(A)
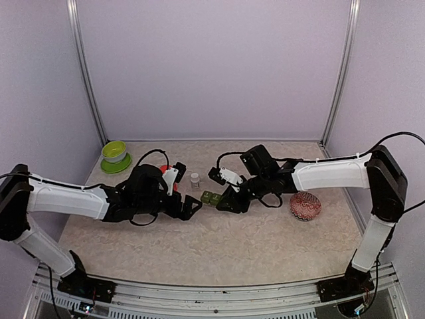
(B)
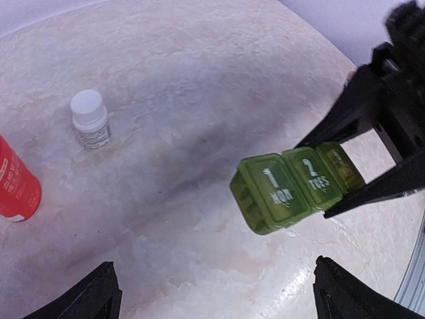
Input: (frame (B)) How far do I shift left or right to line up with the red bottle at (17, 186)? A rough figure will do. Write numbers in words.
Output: left fifteen centimetres
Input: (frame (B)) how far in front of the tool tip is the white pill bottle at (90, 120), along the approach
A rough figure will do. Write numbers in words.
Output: eleven centimetres
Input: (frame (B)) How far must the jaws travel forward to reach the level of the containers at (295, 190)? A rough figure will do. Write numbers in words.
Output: three centimetres
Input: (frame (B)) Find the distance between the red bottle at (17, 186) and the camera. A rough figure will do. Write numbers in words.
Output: thirteen centimetres
